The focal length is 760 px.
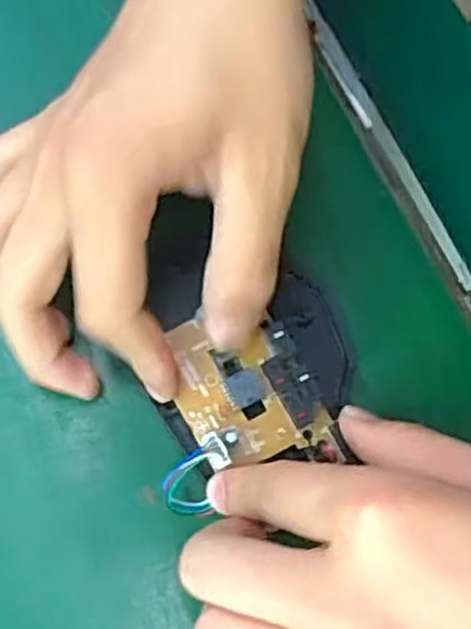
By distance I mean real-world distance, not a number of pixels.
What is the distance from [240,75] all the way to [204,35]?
0.048 feet

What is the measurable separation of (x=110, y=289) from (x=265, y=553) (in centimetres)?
8.9

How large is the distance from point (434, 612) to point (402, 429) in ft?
0.245

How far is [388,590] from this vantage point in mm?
174

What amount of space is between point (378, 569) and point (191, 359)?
11.4 cm

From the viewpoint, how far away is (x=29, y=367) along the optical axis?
24.8cm

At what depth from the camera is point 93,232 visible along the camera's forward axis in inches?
8.70

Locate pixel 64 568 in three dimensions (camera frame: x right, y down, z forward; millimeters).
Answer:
(-68, 101, 288)

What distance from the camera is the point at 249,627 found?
19.4 cm

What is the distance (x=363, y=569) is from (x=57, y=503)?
0.155 metres

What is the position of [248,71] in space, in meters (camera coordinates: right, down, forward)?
(0.003, -0.066, 0.223)

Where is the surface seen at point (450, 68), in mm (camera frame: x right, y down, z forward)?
(80, -91, 312)

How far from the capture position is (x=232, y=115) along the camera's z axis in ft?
0.738

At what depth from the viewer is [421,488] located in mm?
184

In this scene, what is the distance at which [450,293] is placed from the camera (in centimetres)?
29.8

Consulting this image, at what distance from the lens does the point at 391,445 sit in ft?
0.768

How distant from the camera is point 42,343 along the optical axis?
0.808 ft
